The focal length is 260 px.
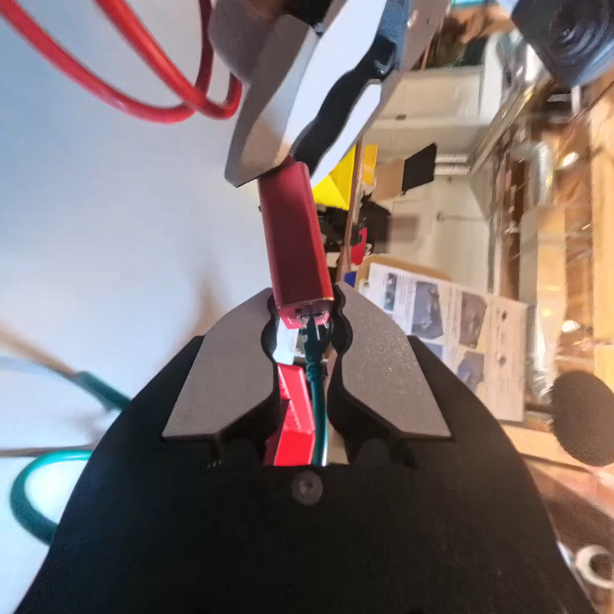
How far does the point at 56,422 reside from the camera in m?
0.15

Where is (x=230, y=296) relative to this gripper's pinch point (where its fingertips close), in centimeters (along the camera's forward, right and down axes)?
(17.7, -9.5, -0.5)

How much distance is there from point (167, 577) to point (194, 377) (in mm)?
45

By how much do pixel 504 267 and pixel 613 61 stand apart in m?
5.18

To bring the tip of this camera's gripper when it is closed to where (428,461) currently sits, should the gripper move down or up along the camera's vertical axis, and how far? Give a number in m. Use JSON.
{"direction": "down", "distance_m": 0.043}

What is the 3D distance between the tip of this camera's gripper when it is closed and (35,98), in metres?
0.16

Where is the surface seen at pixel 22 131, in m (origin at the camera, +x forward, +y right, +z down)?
(0.117, -0.130, -0.080)

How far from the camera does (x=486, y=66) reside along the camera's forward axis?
4.45 m

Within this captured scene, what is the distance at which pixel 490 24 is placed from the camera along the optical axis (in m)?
2.88

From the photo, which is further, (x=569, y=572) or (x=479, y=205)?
(x=479, y=205)

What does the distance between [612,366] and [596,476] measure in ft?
3.17

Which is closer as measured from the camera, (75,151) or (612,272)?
(75,151)

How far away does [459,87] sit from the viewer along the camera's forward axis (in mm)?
4589

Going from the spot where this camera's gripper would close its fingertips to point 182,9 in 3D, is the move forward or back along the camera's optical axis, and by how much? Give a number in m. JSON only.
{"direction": "forward", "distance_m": 0.050}

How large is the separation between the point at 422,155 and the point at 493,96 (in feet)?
13.58

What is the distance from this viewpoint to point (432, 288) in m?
0.57

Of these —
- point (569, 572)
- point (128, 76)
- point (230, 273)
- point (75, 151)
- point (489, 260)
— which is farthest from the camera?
point (489, 260)

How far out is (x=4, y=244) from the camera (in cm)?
11.7

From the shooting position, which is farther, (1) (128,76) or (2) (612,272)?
(2) (612,272)

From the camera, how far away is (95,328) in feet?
0.53

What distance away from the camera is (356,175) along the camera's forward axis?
6.178 ft

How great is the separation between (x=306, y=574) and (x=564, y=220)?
452.4cm

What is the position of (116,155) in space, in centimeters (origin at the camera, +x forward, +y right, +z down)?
(16.1, -11.9, -9.4)

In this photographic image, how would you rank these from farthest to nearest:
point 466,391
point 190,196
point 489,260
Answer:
point 489,260 > point 190,196 > point 466,391

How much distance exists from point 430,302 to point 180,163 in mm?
528

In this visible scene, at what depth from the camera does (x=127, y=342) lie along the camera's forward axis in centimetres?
18.6

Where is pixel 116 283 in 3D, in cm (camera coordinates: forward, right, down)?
(17.2, -12.7, -1.6)
